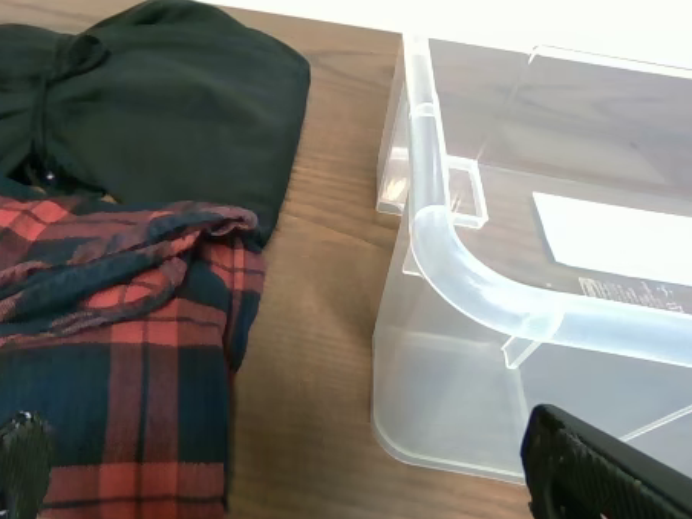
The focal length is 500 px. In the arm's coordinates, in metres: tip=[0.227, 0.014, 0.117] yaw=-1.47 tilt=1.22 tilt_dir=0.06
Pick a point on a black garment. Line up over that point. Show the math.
Black garment: pixel (150, 95)
Spot straight below the gripper: below the picture
Offset right in the picture ≈ -0.074 m
Offset up in the picture ≈ 0.257 m
Picture right, in the arm's axes = (cos(yaw), sin(yaw)) = (cos(-1.47), sin(-1.47)) = (0.101, -0.995)
Picture up, in the arm's axes = (-sin(yaw), cos(yaw)) = (0.995, 0.101)
Move = offset right × picture right + offset up × picture up = -0.074 × (0.101, -0.995) + 0.257 × (0.995, 0.101) = (0.248, 0.100) m
Goal = tip + move = (0.227, 0.014) + (0.248, 0.100) = (0.475, 0.114) m
Length of the move = √(0.248² + 0.100²) = 0.267 m
Lined up to begin with (within 0.02 m)? 0.267 ≥ 0.02, so no
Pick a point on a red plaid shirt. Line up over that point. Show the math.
Red plaid shirt: pixel (13, 319)
Spot straight below the gripper: below the picture
Offset right in the picture ≈ -0.101 m
Offset up in the picture ≈ 0.084 m
Picture right, in the arm's axes = (cos(yaw), sin(yaw)) = (cos(-1.47), sin(-1.47)) = (0.101, -0.995)
Picture up, in the arm's axes = (-sin(yaw), cos(yaw)) = (0.995, 0.101)
Move = offset right × picture right + offset up × picture up = -0.101 × (0.101, -0.995) + 0.084 × (0.995, 0.101) = (0.073, 0.109) m
Goal = tip + move = (0.227, 0.014) + (0.073, 0.109) = (0.300, 0.123) m
Length of the move = √(0.073² + 0.109²) = 0.131 m
Lined up to begin with (within 0.02 m)? 0.131 ≥ 0.02, so no
